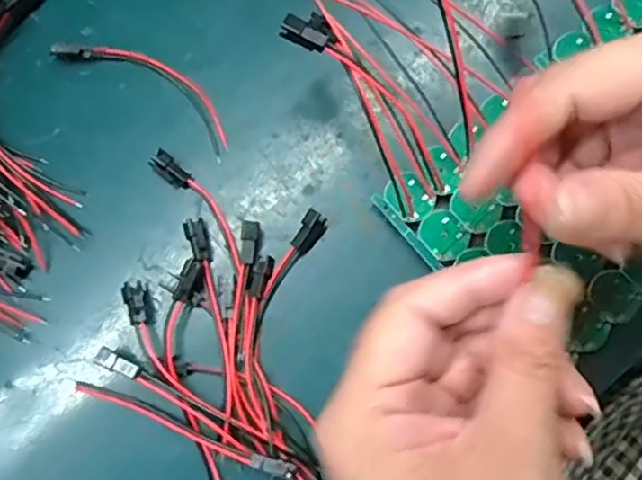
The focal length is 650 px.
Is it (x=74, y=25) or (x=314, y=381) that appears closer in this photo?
(x=314, y=381)

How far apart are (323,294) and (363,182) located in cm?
5.3

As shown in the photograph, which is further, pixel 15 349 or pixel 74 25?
pixel 74 25

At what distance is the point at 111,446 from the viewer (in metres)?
0.273

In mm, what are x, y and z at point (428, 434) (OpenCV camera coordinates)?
(31, 55, 185)

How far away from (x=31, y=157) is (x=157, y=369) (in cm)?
11.6

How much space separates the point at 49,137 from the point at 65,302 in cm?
7.8

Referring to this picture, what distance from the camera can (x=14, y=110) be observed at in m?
0.304

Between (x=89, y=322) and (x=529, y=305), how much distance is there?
18.9cm

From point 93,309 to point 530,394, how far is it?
19.1 centimetres

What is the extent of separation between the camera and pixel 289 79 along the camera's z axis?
301 mm

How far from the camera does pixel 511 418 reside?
0.590 feet

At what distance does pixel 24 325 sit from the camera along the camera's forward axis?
0.931 ft

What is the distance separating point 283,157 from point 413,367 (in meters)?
0.137

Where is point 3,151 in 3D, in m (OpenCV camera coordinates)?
(-0.144, -0.040, 0.297)

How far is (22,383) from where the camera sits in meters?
0.281

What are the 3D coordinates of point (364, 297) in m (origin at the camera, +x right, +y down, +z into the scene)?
(0.019, 0.025, 0.286)

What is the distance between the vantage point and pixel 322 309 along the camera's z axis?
0.936 feet

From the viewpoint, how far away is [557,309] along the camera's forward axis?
0.187m

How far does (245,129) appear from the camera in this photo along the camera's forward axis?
299 millimetres
